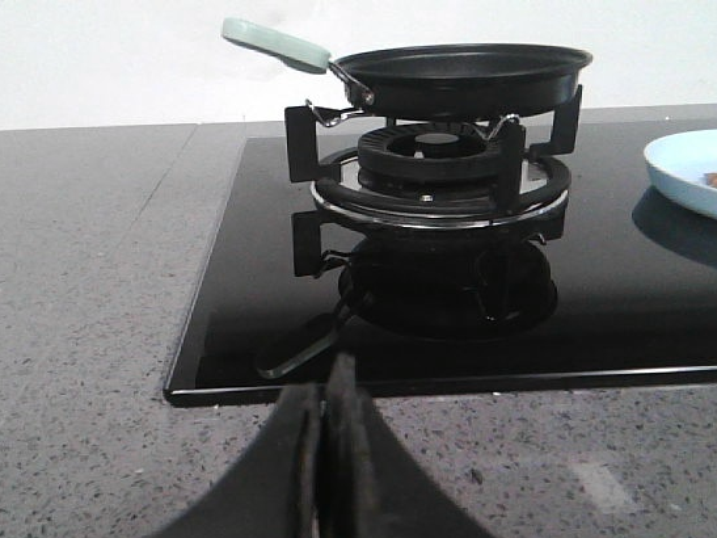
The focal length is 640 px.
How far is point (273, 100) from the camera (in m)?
0.697
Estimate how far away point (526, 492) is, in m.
0.201
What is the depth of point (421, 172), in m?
0.401
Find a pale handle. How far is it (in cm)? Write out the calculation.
Location: (275, 40)
Opposite edges: (221, 26), (330, 65)
Size in the image = √((330 - 221)² + (65 - 26)²) = 116 px
Actual size ≈ 6.5 cm
Distance from the camera = focal length × actual size / size in the image = 640 × 6.5 / 116 = 35.9 cm
